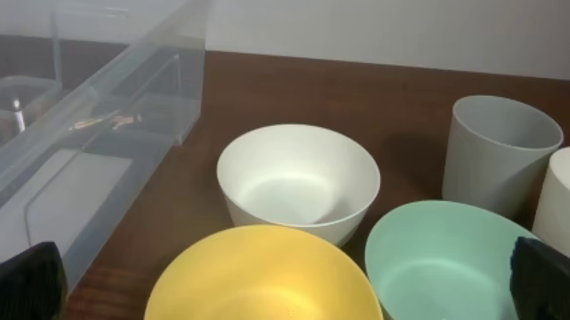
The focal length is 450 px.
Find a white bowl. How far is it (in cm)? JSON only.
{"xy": [298, 174], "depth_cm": 38.0}
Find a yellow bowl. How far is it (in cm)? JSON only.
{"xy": [261, 290], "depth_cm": 27.9}
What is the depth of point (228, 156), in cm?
34.0
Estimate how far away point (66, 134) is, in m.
0.21
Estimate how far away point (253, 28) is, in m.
0.61
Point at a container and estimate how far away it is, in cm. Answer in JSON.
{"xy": [25, 70], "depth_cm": 50.4}
